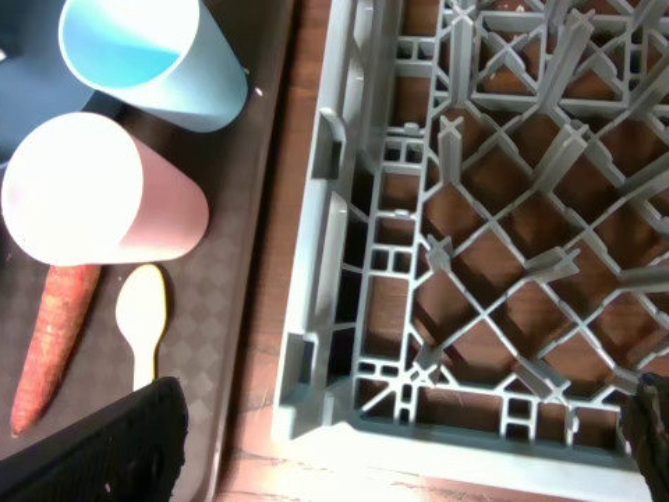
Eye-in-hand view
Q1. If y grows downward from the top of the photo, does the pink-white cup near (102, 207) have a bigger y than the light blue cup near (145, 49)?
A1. yes

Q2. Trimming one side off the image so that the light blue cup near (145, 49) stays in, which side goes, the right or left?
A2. right

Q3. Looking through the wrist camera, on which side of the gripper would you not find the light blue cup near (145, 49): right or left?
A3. right

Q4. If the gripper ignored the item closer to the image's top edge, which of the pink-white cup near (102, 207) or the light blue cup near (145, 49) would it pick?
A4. the pink-white cup

